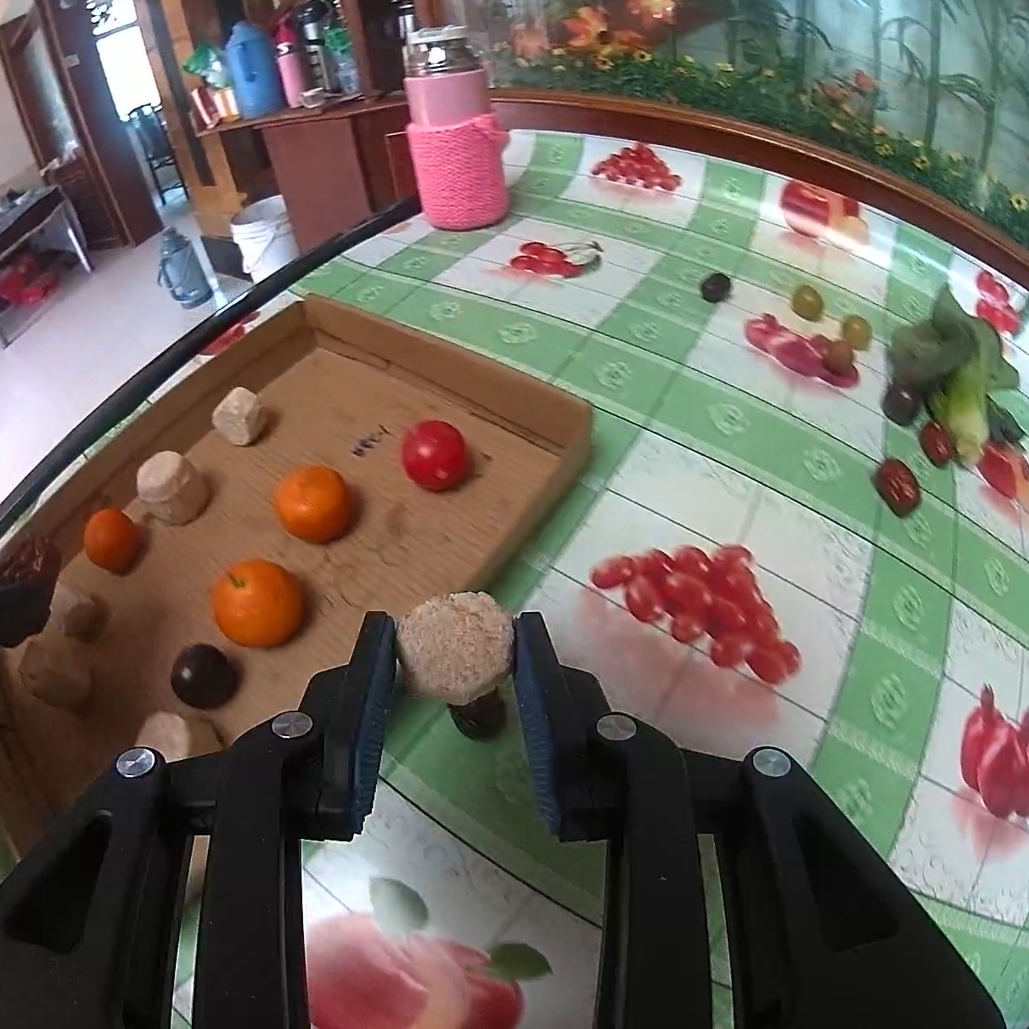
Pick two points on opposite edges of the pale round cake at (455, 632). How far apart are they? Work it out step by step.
True size ≈ 2.5 cm
Edge pixels: (455, 593), (455, 705)
Size in pixels = 705 - 593 = 112 px
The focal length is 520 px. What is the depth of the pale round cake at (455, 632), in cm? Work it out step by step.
Distance = focal length * true size / size in pixels = 520 * 2.5 / 112 = 11.6 cm
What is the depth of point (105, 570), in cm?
22.2
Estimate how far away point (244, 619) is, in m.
0.178
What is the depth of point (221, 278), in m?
2.134
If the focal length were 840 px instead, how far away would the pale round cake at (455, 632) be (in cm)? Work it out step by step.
Distance = focal length * true size / size in pixels = 840 * 2.5 / 112 = 18.8 cm
